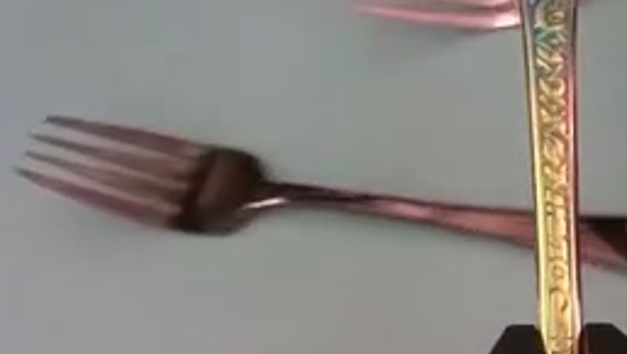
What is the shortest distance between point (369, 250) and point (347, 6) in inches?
3.05

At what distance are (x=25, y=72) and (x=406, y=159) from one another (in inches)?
5.87

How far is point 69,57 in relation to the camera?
0.280 m

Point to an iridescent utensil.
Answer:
(545, 64)

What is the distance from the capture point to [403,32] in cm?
21.6

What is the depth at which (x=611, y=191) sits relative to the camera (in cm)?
16.6

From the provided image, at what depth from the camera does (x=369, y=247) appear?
0.191 meters

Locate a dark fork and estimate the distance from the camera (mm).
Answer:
(425, 213), 184 mm

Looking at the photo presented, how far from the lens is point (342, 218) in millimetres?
198

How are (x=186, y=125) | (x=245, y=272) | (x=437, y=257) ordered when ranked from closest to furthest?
1. (x=437, y=257)
2. (x=245, y=272)
3. (x=186, y=125)

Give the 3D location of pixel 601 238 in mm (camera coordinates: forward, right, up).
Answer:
(161, 61, -13)

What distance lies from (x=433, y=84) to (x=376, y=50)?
0.073ft

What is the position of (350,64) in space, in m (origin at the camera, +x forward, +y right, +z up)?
(0.221, 0.011, 0.031)

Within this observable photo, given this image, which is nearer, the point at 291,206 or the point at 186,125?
the point at 291,206

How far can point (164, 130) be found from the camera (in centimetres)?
24.3

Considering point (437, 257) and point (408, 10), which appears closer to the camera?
point (437, 257)

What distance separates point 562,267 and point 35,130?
20.7cm

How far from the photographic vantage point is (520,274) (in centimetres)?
16.8

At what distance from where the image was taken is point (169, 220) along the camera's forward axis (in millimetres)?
222
